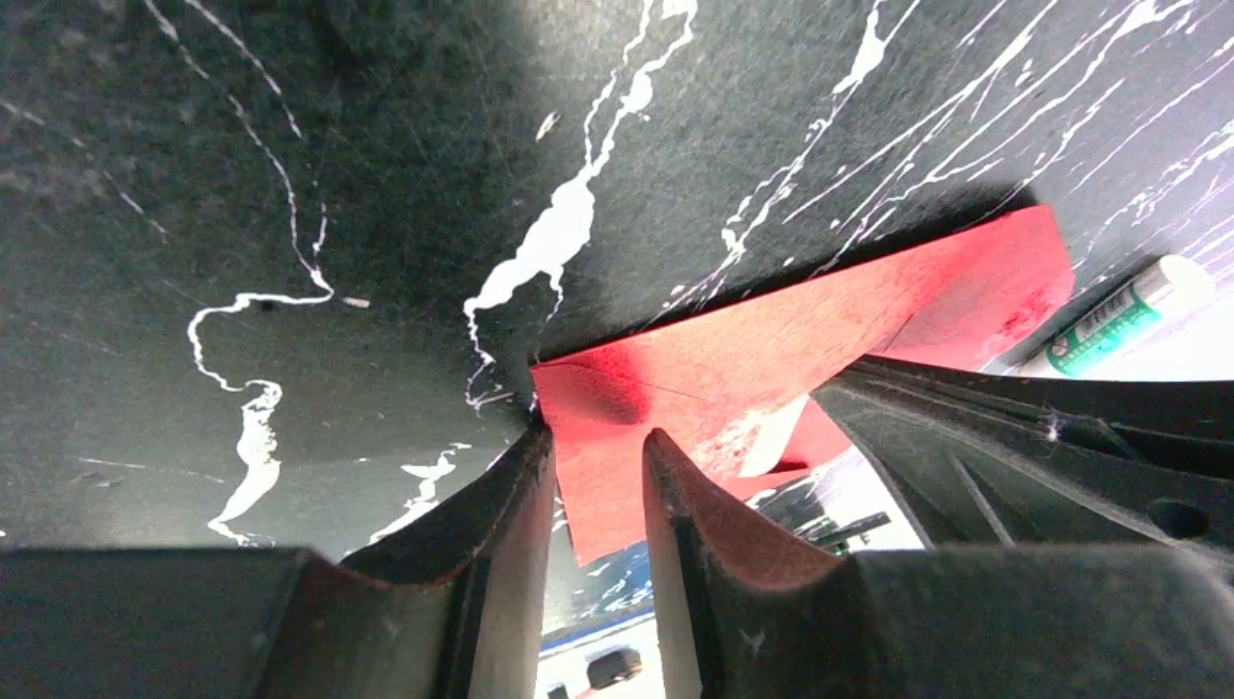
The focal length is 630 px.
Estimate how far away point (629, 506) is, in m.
0.205
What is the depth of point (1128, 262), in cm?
22.4
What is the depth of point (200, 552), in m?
0.033
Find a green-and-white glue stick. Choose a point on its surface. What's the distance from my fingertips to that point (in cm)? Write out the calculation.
Where the fingertips would meet: pixel (595, 430), depth ~ 14.9 cm
Green-and-white glue stick: pixel (1172, 290), depth ~ 23.0 cm
Forward = object depth - fingertip depth = 23.0 - 14.9 = 8.1 cm
Right of the fingertips ~ 21.2 cm
Down from the fingertips ~ -4.2 cm
Distance = sqrt(forward**2 + right**2 + down**2) = sqrt(8.1**2 + 21.2**2 + (-4.2)**2) = 23.1 cm
